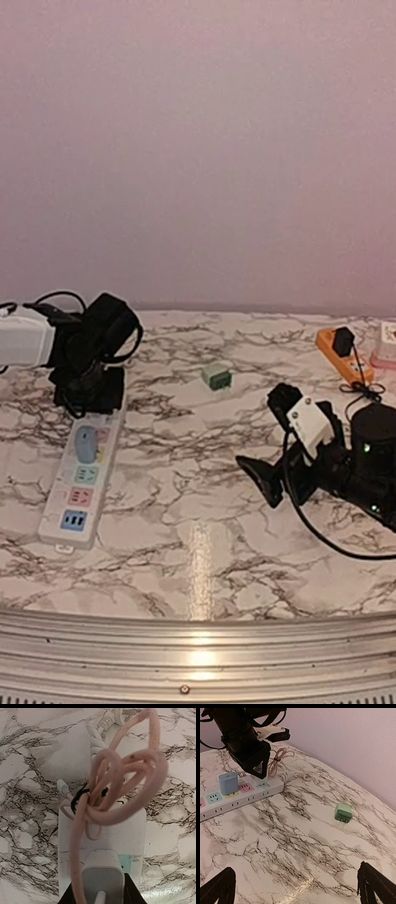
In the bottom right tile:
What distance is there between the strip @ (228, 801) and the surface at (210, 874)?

160 mm

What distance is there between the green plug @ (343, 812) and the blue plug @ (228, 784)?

282 mm

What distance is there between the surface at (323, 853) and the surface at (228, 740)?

286 mm

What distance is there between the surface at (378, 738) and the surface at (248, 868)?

565 mm

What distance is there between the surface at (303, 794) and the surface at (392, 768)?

353 mm

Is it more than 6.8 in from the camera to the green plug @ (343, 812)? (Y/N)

Y

